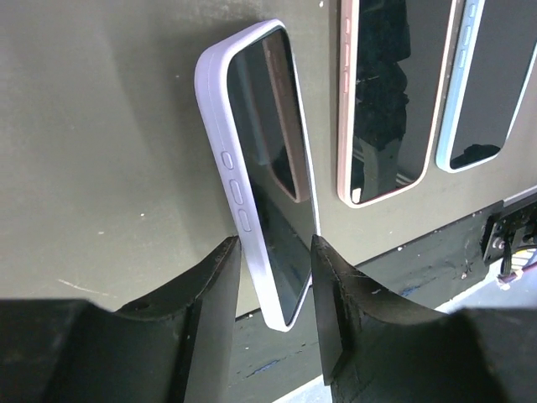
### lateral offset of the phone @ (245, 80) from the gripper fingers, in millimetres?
That's 12 millimetres to the left.

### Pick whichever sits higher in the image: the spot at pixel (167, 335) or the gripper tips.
In the image, the gripper tips appear higher than the spot at pixel (167, 335).

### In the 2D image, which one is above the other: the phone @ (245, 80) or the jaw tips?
In the 2D image, the phone @ (245, 80) is above the jaw tips.

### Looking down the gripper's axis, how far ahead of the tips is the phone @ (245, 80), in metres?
0.037 metres from the fingertips.

